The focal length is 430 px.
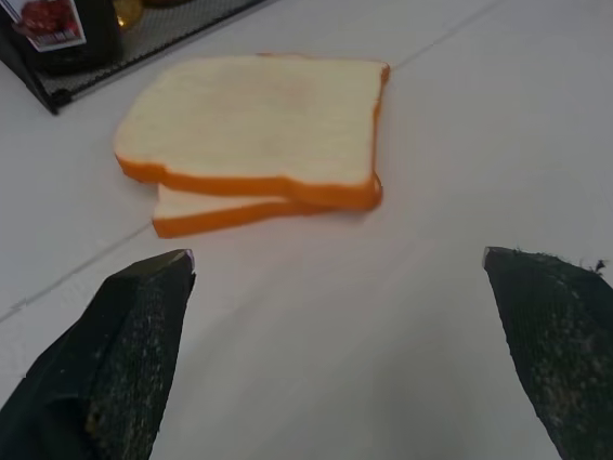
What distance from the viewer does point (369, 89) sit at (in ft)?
0.798

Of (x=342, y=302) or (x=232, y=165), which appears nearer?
(x=342, y=302)

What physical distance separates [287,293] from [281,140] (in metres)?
0.085

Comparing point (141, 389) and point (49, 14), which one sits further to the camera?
point (49, 14)

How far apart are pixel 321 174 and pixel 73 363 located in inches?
5.92

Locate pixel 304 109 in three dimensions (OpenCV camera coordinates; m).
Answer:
(-0.001, -0.067, 0.240)

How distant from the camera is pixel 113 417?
0.200 feet

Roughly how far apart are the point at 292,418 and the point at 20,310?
130 mm

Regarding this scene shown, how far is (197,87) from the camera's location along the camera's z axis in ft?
0.851

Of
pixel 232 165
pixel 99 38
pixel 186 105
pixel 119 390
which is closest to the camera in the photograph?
pixel 119 390

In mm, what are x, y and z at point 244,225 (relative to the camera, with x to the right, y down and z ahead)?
(-30, -2, 206)

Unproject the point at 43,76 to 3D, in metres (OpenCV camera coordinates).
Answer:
(-0.190, -0.111, 0.306)

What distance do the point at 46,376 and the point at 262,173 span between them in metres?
0.148

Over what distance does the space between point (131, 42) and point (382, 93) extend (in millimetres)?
203

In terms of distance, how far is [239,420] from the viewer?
0.486 ft

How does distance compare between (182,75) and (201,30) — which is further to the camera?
(201,30)

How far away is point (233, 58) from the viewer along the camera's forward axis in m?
0.274

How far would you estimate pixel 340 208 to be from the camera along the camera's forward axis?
20.8 centimetres

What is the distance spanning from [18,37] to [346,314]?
28.6 cm

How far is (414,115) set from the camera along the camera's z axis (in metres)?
0.250

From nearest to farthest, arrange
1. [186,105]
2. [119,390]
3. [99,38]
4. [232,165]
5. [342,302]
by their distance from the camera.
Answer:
1. [119,390]
2. [342,302]
3. [232,165]
4. [186,105]
5. [99,38]

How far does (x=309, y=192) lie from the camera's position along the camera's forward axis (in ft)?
0.638

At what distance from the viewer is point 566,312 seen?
0.237 feet
